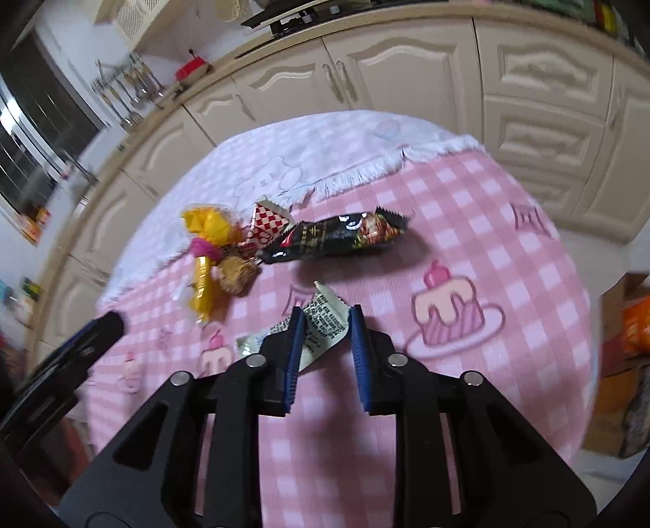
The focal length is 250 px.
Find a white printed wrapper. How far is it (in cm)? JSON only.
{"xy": [326, 312], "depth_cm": 12.3}
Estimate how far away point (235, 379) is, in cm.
6.6
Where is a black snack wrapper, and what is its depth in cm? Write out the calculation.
Position in the image: (346, 233)
Edge pixels: (263, 249), (407, 222)
Size in the image = sqrt((407 - 263)^2 + (249 - 222)^2) = 147 px
Actual size ≈ 8.8 cm
Depth = focal length * actual size / size in the image = 250 * 8.8 / 147 = 15.0 cm
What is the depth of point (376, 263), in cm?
14.6
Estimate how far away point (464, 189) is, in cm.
14.8
